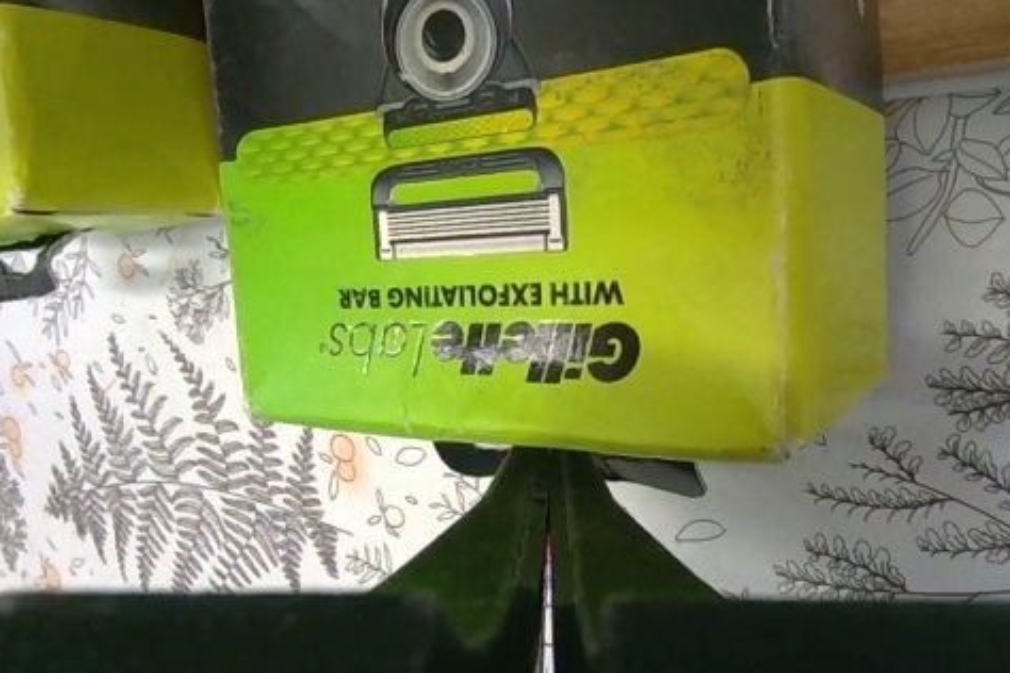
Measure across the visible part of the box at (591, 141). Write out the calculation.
Real size ≈ 10.4 cm
Opposite edges: (222, 141), (881, 141)
Apparent size = 881 - 222 = 659 px
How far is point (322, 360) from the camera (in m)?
0.135
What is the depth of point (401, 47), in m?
0.119
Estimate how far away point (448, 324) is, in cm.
12.2
